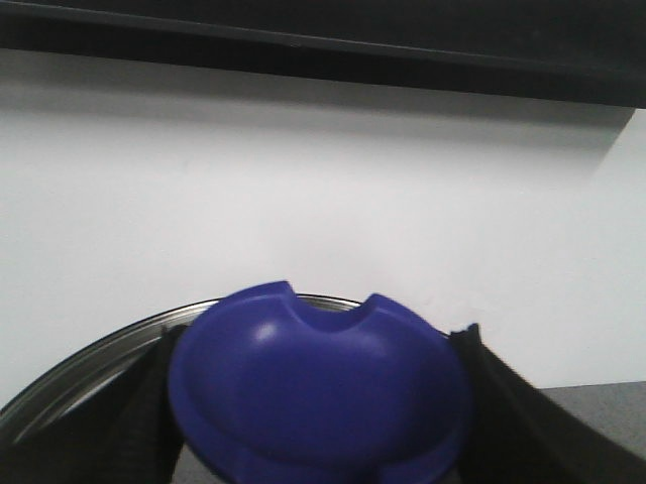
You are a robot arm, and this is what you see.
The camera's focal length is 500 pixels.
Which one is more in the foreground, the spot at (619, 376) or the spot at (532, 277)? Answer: the spot at (532, 277)
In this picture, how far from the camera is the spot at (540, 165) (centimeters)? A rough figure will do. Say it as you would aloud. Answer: forty-two centimetres
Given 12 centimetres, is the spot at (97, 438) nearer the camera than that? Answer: yes
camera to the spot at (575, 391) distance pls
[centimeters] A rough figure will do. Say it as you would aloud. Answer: fifty-two centimetres
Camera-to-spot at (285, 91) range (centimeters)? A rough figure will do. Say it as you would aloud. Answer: thirty-five centimetres
